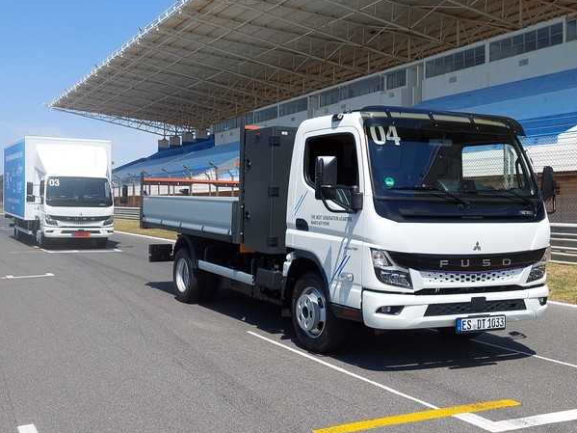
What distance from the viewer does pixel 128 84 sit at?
2157 inches

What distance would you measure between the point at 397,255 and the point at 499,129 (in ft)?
6.72

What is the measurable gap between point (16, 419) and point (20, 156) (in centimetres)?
2015

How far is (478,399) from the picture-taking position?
5067mm

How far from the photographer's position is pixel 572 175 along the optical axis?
64.3 feet

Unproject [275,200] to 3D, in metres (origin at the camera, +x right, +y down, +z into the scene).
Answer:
(-0.14, -0.19, 7.50)

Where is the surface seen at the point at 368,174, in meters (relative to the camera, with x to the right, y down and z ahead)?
(0.74, -0.39, 5.91)

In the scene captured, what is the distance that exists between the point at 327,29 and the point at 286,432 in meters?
34.9

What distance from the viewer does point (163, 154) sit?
71.4m

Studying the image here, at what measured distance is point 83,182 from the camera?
2073 centimetres

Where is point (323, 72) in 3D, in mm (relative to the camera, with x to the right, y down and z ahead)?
(2576, -10595, 47746)

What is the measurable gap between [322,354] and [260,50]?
124 ft

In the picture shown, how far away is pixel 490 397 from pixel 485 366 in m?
1.03

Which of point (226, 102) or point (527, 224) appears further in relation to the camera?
point (226, 102)

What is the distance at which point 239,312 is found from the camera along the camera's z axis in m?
9.21

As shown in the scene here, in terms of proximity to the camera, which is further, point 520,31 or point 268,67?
point 268,67

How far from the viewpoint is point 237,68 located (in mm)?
47774

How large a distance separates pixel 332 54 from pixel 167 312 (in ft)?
116

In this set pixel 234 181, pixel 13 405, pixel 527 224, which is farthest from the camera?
pixel 234 181

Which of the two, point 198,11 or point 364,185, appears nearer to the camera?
point 364,185

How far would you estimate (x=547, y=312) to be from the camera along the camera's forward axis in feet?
29.5

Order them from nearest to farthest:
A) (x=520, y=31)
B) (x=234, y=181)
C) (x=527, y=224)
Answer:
(x=527, y=224)
(x=234, y=181)
(x=520, y=31)

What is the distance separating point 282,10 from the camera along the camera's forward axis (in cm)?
3373
